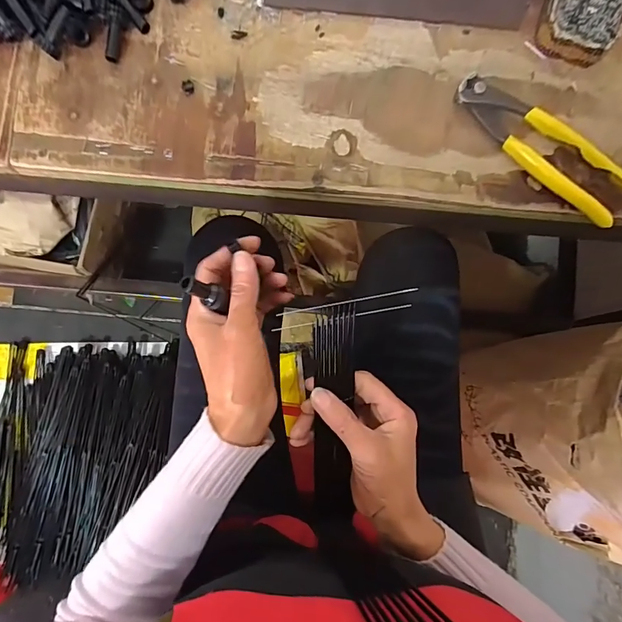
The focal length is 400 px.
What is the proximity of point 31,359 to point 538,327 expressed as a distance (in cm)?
126.6

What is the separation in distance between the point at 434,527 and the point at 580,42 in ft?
1.334

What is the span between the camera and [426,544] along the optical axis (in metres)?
0.290

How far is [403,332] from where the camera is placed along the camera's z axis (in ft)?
1.331

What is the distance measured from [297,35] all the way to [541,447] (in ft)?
1.901

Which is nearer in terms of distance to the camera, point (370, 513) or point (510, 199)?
point (370, 513)

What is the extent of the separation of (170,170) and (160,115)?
48 millimetres

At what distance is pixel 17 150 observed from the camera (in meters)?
0.335

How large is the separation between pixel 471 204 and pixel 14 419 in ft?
3.682

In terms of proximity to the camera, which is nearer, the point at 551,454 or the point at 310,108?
the point at 310,108

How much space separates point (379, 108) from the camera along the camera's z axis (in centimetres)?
37.4

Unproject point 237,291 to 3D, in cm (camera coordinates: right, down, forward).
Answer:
(-5.7, -1.2, 29.9)

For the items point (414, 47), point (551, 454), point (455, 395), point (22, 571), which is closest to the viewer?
point (414, 47)

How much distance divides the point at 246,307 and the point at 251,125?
0.545 ft

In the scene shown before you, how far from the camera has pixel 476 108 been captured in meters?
0.375

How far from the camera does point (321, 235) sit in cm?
101.4

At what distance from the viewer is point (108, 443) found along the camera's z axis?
891 mm

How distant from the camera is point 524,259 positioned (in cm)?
113.3

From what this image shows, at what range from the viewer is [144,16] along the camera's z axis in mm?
363

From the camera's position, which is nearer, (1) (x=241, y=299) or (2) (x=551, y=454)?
(1) (x=241, y=299)

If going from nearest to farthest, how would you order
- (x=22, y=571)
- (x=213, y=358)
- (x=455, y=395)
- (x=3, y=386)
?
(x=213, y=358) < (x=455, y=395) < (x=22, y=571) < (x=3, y=386)

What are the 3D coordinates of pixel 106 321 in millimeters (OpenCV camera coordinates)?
(-543, 33, 1016)

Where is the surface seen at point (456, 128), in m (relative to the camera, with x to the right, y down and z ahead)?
(0.120, -0.150, 0.376)
